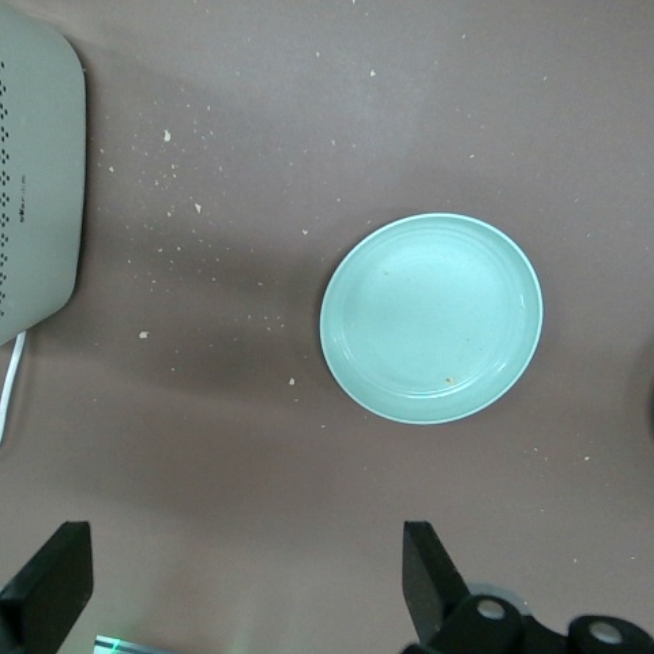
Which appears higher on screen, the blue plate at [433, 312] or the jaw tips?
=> the blue plate at [433, 312]
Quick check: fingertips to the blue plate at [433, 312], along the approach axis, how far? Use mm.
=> 332
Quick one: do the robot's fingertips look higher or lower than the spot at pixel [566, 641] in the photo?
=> higher
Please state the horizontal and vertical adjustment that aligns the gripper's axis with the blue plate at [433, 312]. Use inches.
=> 5.9 right, then 2.1 up
